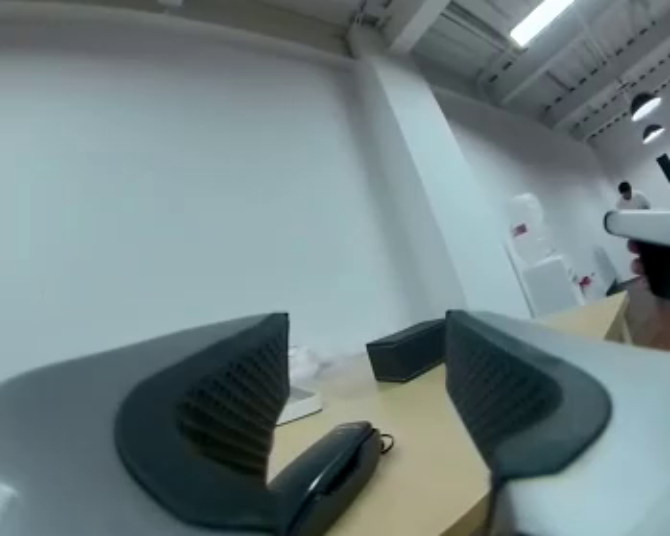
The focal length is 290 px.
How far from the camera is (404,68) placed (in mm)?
1681

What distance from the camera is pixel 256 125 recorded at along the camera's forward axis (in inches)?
52.16

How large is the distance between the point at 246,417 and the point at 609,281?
469.6cm

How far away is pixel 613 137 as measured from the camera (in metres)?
3.600

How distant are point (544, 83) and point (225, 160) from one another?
3997mm

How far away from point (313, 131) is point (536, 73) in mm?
2658

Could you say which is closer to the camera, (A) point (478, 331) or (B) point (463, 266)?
(A) point (478, 331)

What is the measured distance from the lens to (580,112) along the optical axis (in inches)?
133.07

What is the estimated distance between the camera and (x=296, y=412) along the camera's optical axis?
0.554 m

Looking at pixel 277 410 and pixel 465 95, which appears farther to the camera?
pixel 465 95

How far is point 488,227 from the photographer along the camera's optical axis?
4.945ft

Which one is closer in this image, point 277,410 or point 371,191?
point 277,410

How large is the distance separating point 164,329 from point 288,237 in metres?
0.619

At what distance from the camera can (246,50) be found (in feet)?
4.504

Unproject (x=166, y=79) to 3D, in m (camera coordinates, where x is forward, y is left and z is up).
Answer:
(1.135, 0.872, 0.859)

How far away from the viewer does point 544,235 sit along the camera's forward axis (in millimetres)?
1569

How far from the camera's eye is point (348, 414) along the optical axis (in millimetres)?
539

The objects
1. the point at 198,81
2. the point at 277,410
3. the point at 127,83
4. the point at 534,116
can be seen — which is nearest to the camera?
the point at 277,410

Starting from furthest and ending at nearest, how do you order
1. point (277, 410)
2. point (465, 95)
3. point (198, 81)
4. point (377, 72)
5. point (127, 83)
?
point (465, 95) > point (377, 72) > point (198, 81) > point (127, 83) > point (277, 410)

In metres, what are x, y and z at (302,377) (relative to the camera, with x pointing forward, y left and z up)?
(0.911, 0.100, -0.335)

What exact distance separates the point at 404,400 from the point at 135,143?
1.333 m

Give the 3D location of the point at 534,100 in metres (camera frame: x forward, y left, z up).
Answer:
(3.017, -2.826, 2.202)

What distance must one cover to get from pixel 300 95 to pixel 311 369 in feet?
4.698
